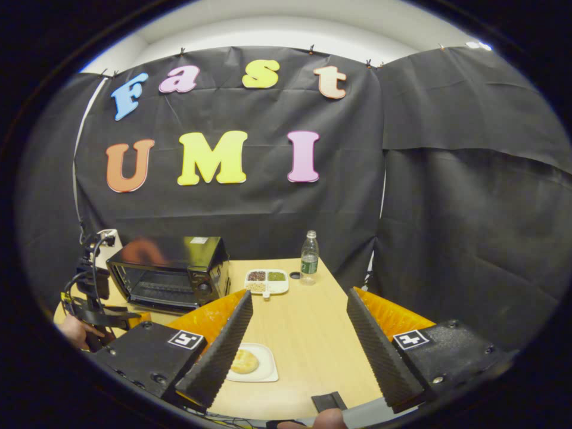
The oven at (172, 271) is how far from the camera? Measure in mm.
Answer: approximately 404 mm
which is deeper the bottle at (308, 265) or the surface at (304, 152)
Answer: the surface at (304, 152)
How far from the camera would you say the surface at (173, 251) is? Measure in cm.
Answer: approximately 49.0 cm
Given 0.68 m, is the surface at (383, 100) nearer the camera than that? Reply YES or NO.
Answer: NO
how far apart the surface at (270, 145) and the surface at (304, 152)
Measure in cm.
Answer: approximately 18.7 cm
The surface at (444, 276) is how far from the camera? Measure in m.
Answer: approximately 0.544 m
